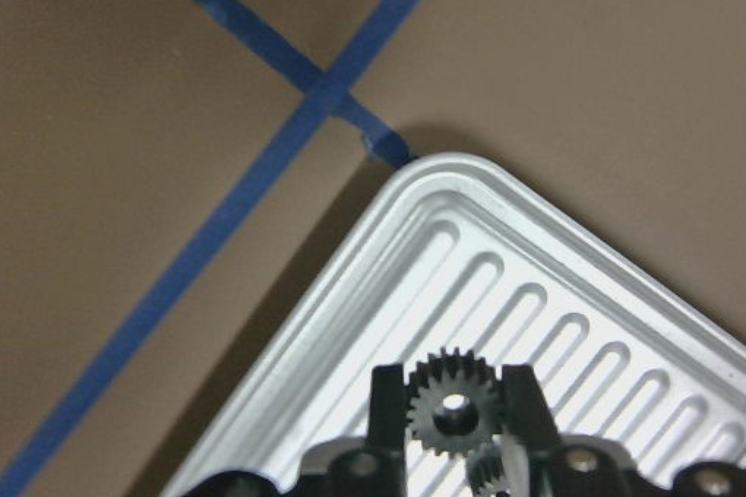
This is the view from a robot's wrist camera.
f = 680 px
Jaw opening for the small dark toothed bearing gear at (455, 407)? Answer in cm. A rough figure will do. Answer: 2 cm.
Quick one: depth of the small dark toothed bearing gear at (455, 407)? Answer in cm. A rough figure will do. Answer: 14 cm.
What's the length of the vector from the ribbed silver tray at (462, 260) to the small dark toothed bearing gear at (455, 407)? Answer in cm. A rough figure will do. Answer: 10 cm.
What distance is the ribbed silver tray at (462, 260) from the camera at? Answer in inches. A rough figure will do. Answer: 10 in.
